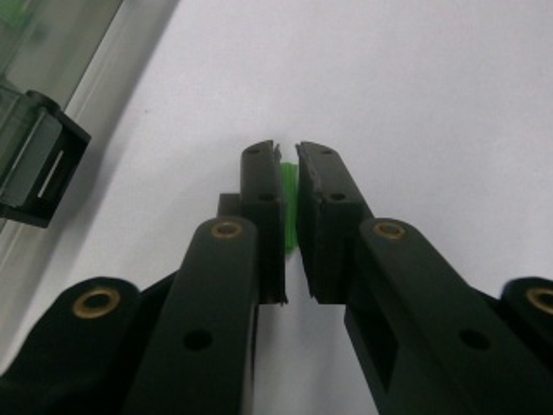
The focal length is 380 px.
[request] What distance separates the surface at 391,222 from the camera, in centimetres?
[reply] 8.5cm.
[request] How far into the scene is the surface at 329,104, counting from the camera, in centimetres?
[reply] 11.6cm.
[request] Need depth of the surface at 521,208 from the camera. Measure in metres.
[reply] 0.121m.
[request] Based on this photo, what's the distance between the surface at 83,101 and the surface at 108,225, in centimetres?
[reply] 3.6cm.
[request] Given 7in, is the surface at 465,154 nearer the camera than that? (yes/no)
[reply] Yes.
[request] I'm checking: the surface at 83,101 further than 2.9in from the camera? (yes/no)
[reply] Yes.
